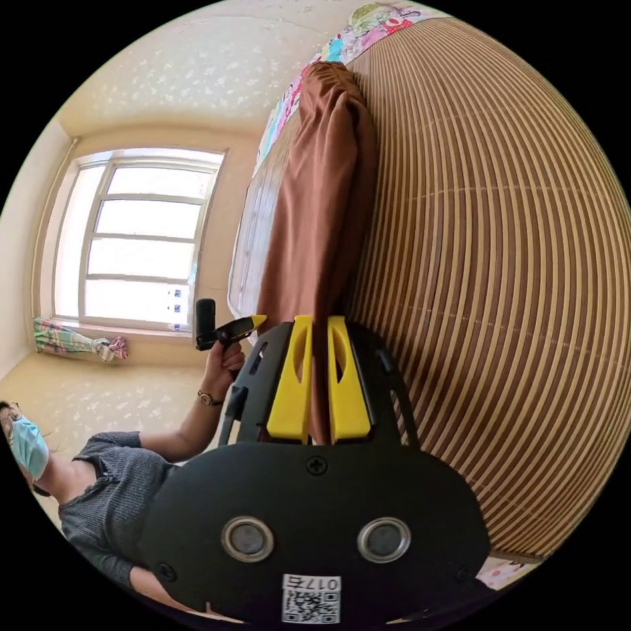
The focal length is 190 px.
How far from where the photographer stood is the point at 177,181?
1256 millimetres

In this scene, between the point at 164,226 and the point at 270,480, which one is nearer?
the point at 270,480

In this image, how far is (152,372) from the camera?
1277 millimetres

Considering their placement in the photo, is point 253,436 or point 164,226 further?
point 164,226

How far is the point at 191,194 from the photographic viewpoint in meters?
1.359

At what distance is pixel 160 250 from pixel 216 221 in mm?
611

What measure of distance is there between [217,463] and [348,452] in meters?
0.040

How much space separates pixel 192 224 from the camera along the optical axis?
142.5cm

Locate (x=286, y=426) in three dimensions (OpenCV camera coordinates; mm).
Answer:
(-11, 40, 59)

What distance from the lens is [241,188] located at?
4.593 ft

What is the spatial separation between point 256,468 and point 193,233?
6.492ft

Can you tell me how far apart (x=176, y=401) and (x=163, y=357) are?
23.68 inches

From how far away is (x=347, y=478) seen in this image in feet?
0.128

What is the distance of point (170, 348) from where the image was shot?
1.471 m

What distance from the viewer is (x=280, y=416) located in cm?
6.2

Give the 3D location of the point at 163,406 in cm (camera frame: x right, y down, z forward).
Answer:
(-111.6, 64.8, 99.8)

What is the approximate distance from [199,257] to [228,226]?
0.372m

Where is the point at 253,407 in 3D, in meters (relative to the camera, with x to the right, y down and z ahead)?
(-0.024, 0.035, 0.065)

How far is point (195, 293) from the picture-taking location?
1.500m
